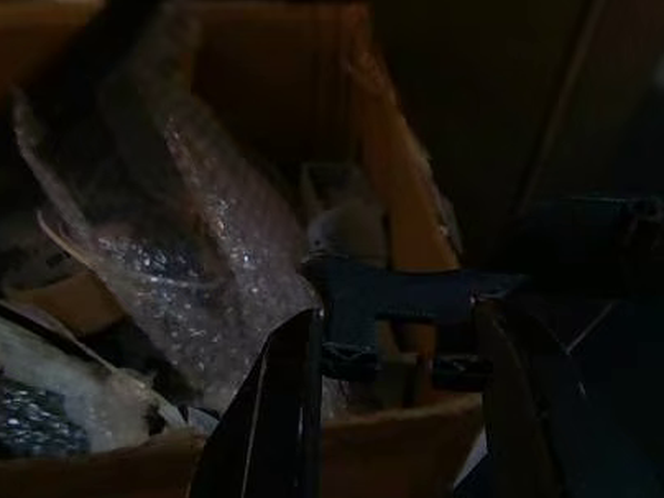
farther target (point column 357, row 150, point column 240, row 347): point column 357, row 150
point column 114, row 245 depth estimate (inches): 13
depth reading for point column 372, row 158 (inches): 17
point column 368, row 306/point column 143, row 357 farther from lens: point column 143, row 357
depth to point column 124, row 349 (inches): 14
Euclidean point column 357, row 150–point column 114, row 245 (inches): 8
